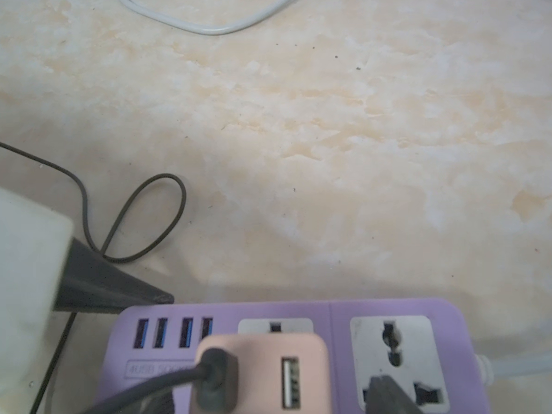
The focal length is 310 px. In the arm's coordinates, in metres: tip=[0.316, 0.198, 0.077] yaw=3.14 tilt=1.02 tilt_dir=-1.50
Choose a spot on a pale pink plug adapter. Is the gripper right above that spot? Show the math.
Pale pink plug adapter: pixel (284, 401)
Going straight down, the gripper lands at: (271, 376)
Gap right in the picture ~ 0.005 m
Gap up in the picture ~ -0.006 m
Picture right, in the arm's axes = (cos(yaw), sin(yaw)) = (cos(3.14), sin(3.14)) = (-1.000, 0.002)
Picture up, in the arm's axes = (-sin(yaw), cos(yaw)) = (-0.002, -1.000)
Move = gap right * picture right + gap up * picture up = 0.005 * (-1.000, 0.002) + (-0.006) * (-0.002, -1.000) = (-0.005, 0.006) m
Goal = tip + move = (0.316, 0.198) + (-0.005, 0.006) = (0.311, 0.204) m
Distance to move = sqrt((-0.005)**2 + 0.006**2) = 0.008 m
Lined up (within 0.02 m)? 0.008 < 0.02, so yes
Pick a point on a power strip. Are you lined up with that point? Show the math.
Power strip: pixel (405, 339)
Going straight down, the gripper lands at: (271, 376)
Gap right in the picture ~ 0.048 m
Gap up in the picture ~ 0.012 m
Picture right, in the arm's axes = (cos(yaw), sin(yaw)) = (cos(3.14), sin(3.14)) = (-1.000, 0.002)
Picture up, in the arm's axes = (-sin(yaw), cos(yaw)) = (-0.002, -1.000)
Move = gap right * picture right + gap up * picture up = 0.048 * (-1.000, 0.002) + 0.012 * (-0.002, -1.000) = (-0.048, -0.012) m
Goal = tip + move = (0.316, 0.198) + (-0.048, -0.012) = (0.268, 0.186) m
Distance to move = sqrt((-0.048)**2 + (-0.012)**2) = 0.049 m
Lined up (within 0.02 m)? 0.049 >= 0.02, so no
